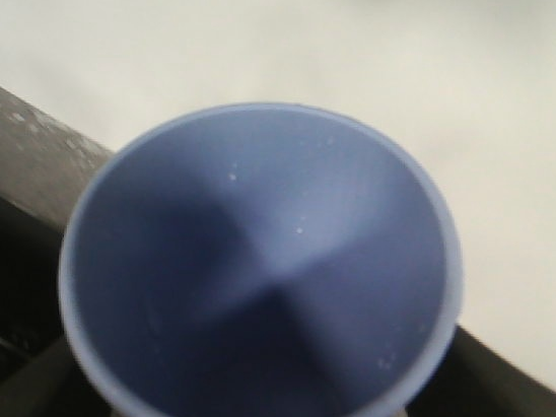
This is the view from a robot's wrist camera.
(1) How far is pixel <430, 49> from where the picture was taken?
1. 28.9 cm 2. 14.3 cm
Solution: 1.
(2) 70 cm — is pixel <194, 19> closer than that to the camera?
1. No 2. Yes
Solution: 2.
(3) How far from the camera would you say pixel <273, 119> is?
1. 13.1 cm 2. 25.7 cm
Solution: 1.
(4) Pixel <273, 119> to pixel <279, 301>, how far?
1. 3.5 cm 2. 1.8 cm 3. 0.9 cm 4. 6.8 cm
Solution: 4.
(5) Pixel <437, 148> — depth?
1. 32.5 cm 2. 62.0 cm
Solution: 1.
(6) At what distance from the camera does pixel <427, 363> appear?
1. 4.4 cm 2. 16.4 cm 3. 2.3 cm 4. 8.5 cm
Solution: 4.
